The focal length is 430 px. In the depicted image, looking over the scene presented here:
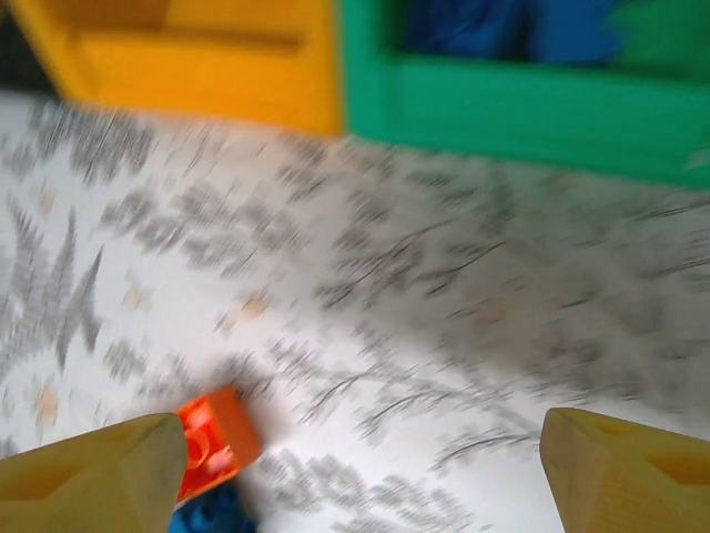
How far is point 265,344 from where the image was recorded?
183 millimetres

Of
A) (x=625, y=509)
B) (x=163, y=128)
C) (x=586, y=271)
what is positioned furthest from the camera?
(x=163, y=128)

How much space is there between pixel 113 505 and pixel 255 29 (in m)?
0.19

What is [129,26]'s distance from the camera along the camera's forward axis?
0.606ft

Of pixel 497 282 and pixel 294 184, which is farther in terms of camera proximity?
pixel 294 184

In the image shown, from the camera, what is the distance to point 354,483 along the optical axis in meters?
0.17

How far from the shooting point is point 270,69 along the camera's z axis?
0.14 m

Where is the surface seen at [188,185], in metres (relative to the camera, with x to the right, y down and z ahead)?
(-0.078, -0.037, 0.199)

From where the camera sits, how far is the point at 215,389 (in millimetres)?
187

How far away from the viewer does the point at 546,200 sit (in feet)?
0.53

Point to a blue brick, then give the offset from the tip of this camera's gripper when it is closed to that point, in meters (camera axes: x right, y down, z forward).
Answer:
(212,516), offset (-0.056, 0.059, 0.068)

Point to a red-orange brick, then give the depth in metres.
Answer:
[216,439], 0.164 metres

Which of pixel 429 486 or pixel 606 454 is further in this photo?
pixel 429 486

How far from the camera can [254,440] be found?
0.18 m

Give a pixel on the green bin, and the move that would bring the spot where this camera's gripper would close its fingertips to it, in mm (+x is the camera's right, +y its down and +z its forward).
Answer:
(521, 100), offset (46, -83, 31)

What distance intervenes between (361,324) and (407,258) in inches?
1.28

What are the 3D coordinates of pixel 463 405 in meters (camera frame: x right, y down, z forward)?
(0.039, 0.052, 0.162)

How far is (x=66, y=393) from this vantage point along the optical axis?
0.21 meters

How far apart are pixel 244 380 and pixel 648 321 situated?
0.16 metres

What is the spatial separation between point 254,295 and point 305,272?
0.03m
